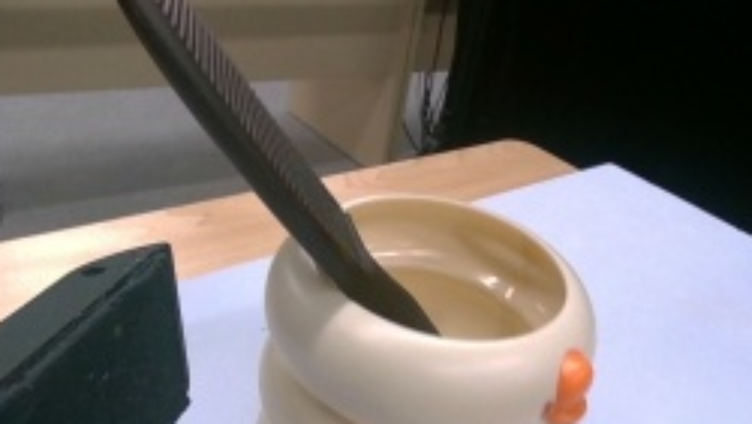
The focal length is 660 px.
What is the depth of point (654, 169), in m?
1.301
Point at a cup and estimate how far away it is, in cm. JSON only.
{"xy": [422, 407], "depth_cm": 17.0}
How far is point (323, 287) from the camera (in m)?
0.180
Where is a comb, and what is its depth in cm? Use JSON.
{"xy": [236, 121], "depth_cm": 13.9}
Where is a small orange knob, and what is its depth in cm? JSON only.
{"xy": [573, 392], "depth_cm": 17.9}
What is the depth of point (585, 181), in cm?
52.6
